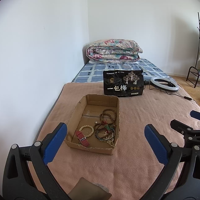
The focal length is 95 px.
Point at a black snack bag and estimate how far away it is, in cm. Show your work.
Location: (123, 83)
Edge pixels: (123, 70), (124, 97)
Size in pixels = sqrt((124 - 123)^2 + (97 - 70)^2) = 27 px
Real size: about 15.4 cm
Depth = focal length * real size / size in pixels = 95 * 15.4 / 27 = 54.2 cm
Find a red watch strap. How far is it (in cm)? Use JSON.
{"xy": [82, 138], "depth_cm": 26.7}
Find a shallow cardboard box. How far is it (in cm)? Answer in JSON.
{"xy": [94, 123], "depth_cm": 38.7}
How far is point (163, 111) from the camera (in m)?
0.42
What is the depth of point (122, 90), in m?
0.53
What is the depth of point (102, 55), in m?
1.14
